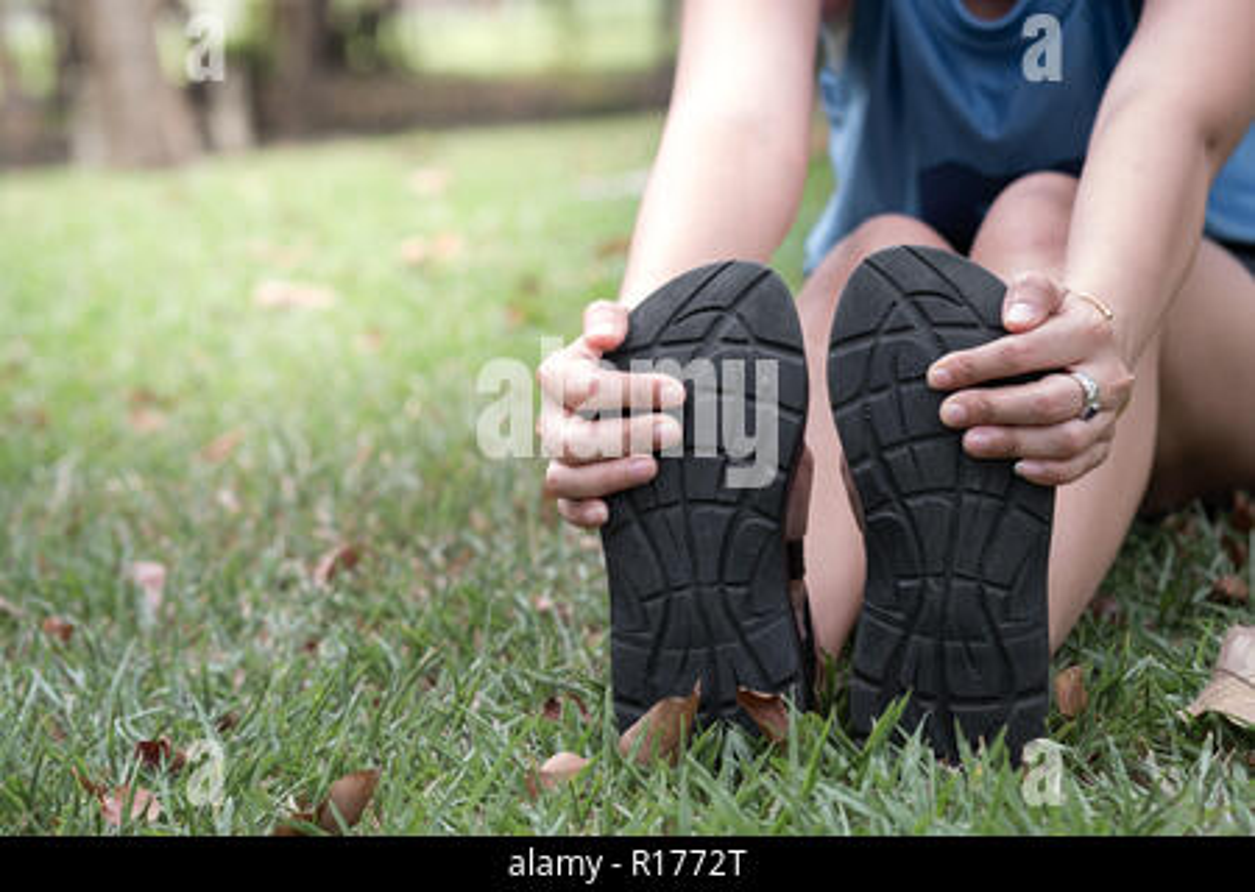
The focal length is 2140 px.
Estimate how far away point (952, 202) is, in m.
1.433
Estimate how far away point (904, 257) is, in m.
1.063
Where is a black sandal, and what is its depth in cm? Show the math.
Position in the image: (935, 517)
Edges: (896, 249), (974, 740)
Size in pixels = √((974 - 896)² + (740 - 249)²) = 497 px
True size ≈ 24.5 cm
Distance = focal length · true size / size in pixels = 2140 · 24.5 / 497 = 105.5 cm
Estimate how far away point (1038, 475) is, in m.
1.041
